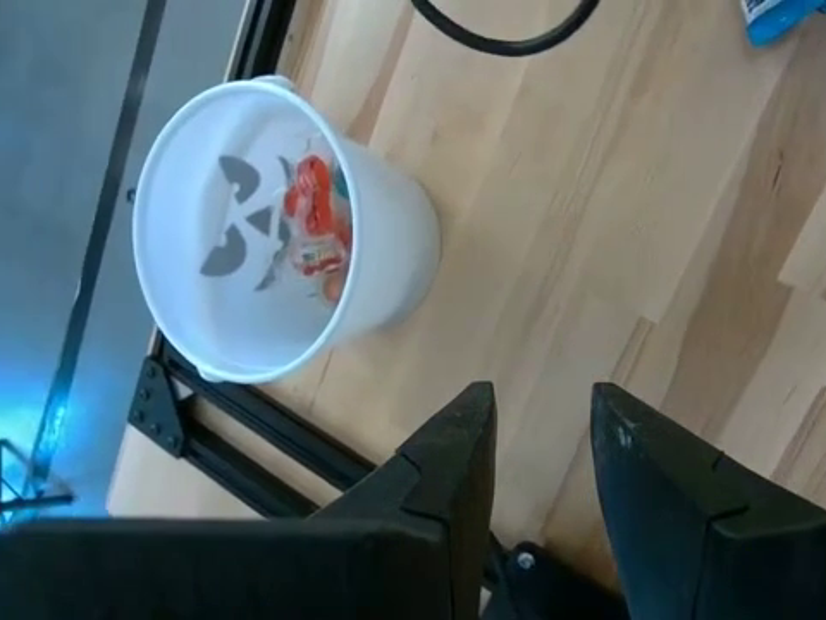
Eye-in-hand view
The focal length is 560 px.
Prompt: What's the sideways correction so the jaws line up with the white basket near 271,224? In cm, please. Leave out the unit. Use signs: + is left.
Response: 16.1

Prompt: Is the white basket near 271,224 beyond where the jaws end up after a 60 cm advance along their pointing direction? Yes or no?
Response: No

